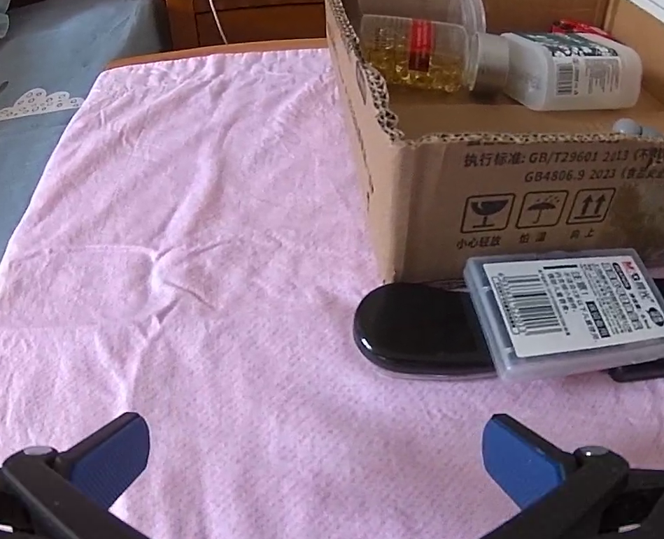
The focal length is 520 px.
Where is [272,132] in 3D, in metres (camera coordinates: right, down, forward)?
(-0.036, -0.085, 0.313)

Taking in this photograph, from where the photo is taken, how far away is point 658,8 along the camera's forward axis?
26.45 inches

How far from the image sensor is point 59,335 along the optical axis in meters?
0.209

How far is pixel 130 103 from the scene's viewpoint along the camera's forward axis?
0.350 meters

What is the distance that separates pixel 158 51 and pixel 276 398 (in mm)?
815

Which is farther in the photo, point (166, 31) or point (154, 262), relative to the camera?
point (166, 31)

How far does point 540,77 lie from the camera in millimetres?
279

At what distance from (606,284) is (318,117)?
8.05 inches

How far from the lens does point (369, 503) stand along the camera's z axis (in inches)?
6.43

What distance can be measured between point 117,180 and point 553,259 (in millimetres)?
238

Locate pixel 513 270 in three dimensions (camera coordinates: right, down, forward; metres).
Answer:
(0.074, 0.000, 0.203)

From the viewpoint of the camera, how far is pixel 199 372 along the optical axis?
0.199 m

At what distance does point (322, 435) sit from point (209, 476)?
1.71 inches

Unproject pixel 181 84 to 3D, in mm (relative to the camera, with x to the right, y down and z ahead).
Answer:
(-112, -140, 365)

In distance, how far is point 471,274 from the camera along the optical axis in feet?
0.670

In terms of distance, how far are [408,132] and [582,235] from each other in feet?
0.374

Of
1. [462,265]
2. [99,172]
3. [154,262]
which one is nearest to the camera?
[462,265]

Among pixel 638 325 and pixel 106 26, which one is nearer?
pixel 638 325

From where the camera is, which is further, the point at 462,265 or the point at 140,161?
the point at 140,161

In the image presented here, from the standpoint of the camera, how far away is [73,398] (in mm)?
189

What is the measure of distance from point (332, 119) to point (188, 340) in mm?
178

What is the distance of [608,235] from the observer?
21.4 cm

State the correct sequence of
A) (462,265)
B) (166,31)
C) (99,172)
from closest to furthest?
1. (462,265)
2. (99,172)
3. (166,31)
